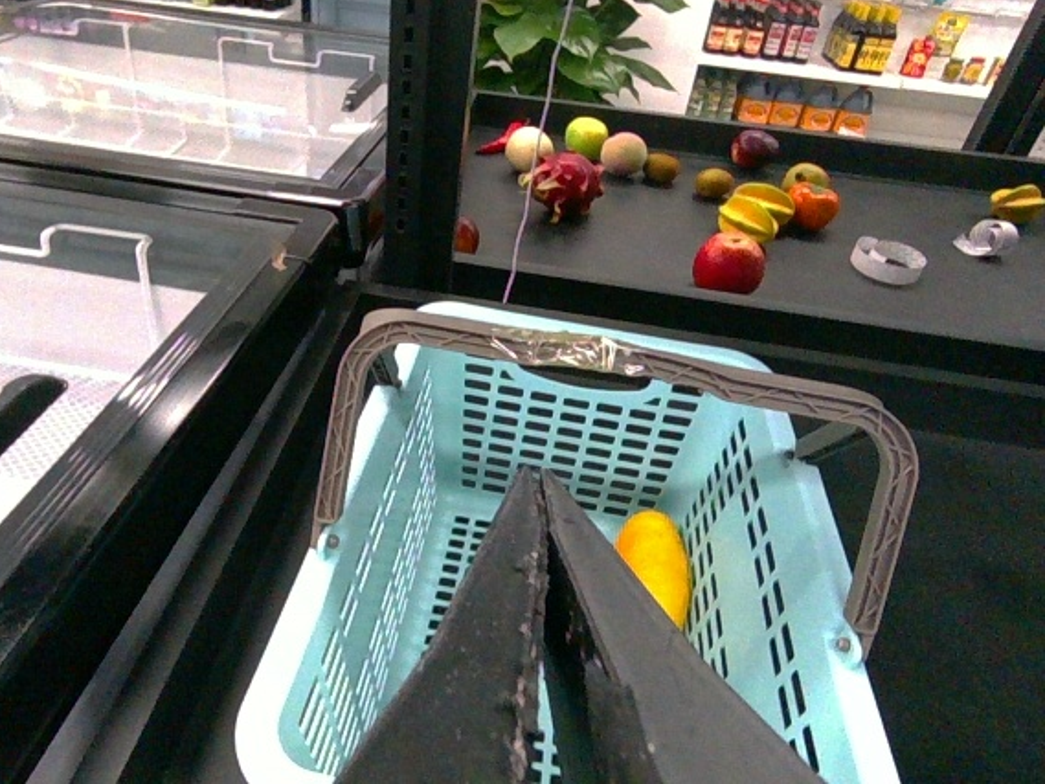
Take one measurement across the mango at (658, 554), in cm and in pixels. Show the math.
True span ≈ 8.5 cm
Opposite edges: (630, 516), (691, 598)
Span in pixels = √((691 − 630)² + (598 − 516)²) = 102 px
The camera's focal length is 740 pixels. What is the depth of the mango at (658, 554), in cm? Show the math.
Distance from the camera = focal length × true span ÷ span in pixels = 740 × 8.5 ÷ 102 = 61.7 cm
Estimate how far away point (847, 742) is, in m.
0.338
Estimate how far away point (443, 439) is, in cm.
65.9
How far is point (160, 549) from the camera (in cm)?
52.2
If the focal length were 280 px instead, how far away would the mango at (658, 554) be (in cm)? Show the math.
Distance from the camera = focal length × true span ÷ span in pixels = 280 × 8.5 ÷ 102 = 23.3 cm
